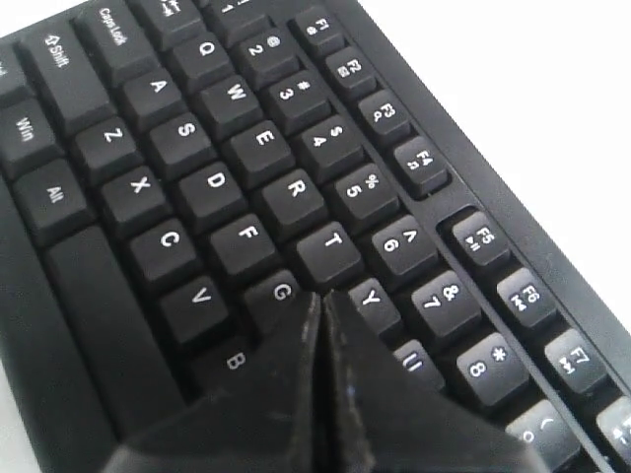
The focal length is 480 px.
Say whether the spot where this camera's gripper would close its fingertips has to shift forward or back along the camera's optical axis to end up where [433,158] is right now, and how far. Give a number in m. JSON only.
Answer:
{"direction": "forward", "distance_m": 0.023}

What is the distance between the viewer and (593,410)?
12.1 cm

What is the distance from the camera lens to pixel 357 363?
8.1 cm

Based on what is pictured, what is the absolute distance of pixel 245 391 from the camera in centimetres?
7.1

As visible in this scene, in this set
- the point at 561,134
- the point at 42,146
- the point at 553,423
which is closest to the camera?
the point at 553,423

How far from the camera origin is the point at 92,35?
0.157 m

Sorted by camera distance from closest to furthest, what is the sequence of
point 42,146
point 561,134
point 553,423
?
point 553,423
point 42,146
point 561,134

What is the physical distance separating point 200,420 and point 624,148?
0.564ft

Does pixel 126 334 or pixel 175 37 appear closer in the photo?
pixel 126 334

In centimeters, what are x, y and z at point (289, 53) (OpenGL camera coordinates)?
(-0.8, 5.2, -15.5)

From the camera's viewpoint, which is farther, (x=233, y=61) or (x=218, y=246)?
(x=233, y=61)

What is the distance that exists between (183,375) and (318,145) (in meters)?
0.073

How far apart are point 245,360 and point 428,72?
0.123m

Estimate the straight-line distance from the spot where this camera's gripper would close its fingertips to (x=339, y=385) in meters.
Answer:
0.046

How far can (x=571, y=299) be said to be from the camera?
0.132 m

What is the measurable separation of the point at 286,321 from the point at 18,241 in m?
0.087

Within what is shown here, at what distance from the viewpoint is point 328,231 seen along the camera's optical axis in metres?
0.135

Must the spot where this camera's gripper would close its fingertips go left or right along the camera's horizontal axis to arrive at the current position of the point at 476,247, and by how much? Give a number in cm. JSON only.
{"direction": "right", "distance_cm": 4.3}

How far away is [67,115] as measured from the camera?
146 millimetres

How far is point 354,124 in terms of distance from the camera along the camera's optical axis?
150 mm

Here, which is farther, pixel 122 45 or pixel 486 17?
pixel 486 17

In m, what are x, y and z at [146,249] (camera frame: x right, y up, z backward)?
(-0.046, -0.009, -0.132)

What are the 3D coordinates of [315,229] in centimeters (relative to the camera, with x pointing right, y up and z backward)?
(0.0, -0.4, -13.7)

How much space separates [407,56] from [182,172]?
0.318ft

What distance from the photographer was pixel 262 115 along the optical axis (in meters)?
0.151

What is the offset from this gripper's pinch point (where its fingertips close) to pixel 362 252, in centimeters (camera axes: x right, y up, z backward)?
(1.2, 2.3, -1.6)

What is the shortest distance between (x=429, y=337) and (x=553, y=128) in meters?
0.096
